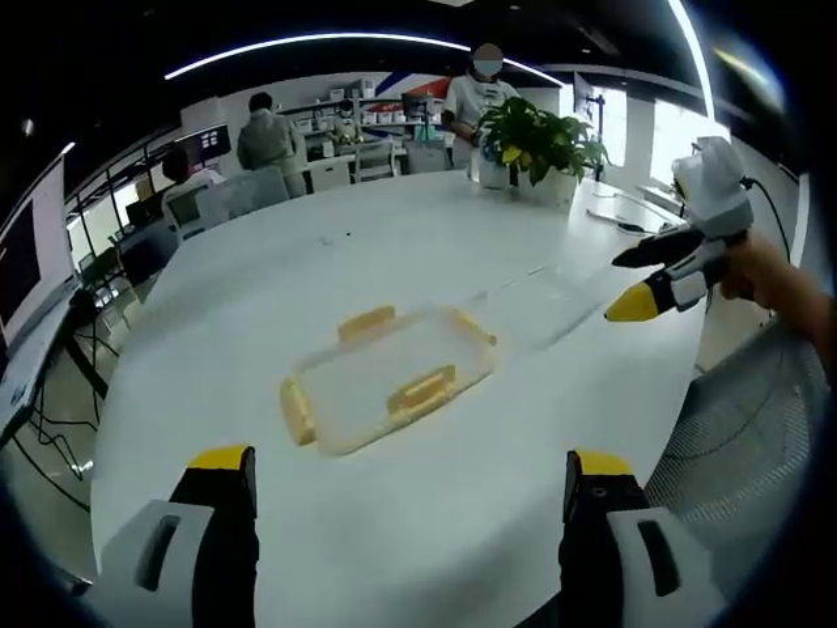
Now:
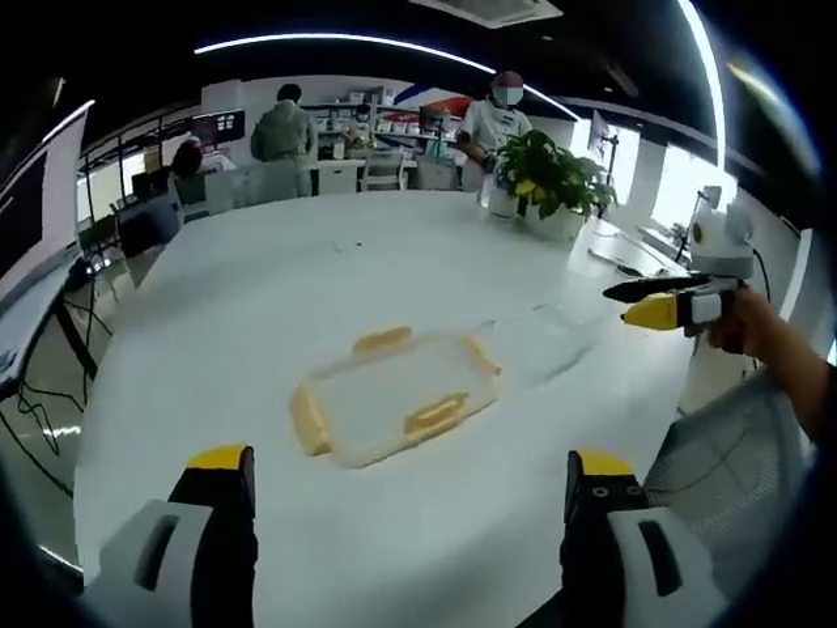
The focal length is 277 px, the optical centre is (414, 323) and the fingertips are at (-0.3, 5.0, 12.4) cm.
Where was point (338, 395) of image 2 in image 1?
[324, 383]
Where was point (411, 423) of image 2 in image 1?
[396, 401]
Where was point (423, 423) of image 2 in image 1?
[409, 401]
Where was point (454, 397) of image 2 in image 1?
[442, 370]
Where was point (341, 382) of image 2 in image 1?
[327, 370]
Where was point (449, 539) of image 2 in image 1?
[445, 526]
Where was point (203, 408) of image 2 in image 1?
[202, 413]
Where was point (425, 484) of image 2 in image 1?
[417, 466]
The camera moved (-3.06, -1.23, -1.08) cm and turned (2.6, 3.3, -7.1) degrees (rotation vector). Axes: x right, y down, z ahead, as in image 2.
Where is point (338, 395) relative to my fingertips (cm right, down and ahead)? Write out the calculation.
Same point in image 1: (324, 383)
Lens distortion: small
Without the rotation = (324, 383) rotated by (-2.6, -3.3, 7.1) degrees = (297, 385)
Shift in x = 297 − 338 = -41 px
Pixels from centre = 297 − 414 = -117 px
Depth = (focal length × move right − pixels from centre × move ahead) ÷ shift = (277 × (-3.06) − (-117) × (-1.08)) ÷ (-41) = (-847.62 − 126.36) ÷ (-41) = -973.98 ÷ (-41) = 23.8 cm
Right of the camera ≈ -6.8 cm
Down from the camera ≈ 6.5 cm
Offset = (right, down, depth) − fingertips = (-6.8, 6.5, 23.8) − (-0.3, 5.0, 12.4) = (-6.5, 1.5, 11.4) cm
Between the fingers? no
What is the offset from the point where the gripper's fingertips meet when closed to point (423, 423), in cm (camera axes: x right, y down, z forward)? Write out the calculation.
Same point in image 1: (409, 401)
Lens distortion: small
Without the rotation = (409, 401) rotated by (-2.6, -3.3, 7.1) degrees = (382, 413)
Shift in x = 382 − 423 = -41 px
Pixels from centre = 382 − 414 = -32 px
Depth = (focal length × move right − pixels from centre × move ahead) ÷ shift = (277 × (-3.06) − (-32) × (-1.08)) ÷ (-41) = (-847.62 − 34.56) ÷ (-41) = -882.18 ÷ (-41) = 21.5 cm
Right of the camera ≈ 0.7 cm
Down from the camera ≈ 8.1 cm
Offset = (right, down, depth) − fingertips = (0.7, 8.1, 21.5) − (-0.3, 5.0, 12.4) = (1.0, 3.1, 9.1) cm
Between the fingers? no
